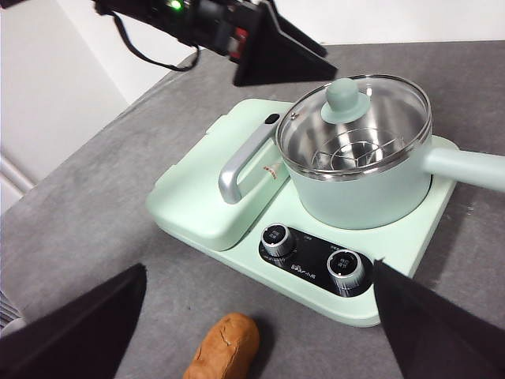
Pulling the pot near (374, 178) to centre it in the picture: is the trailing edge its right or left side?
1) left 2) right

2

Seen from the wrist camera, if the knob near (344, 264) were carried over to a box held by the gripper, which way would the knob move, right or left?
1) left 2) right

1

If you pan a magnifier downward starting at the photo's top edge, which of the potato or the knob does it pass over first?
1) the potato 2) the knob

2

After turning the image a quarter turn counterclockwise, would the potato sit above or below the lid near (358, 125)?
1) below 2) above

1

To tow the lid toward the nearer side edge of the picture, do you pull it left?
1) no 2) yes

1

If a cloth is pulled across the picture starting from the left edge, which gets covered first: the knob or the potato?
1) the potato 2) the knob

1

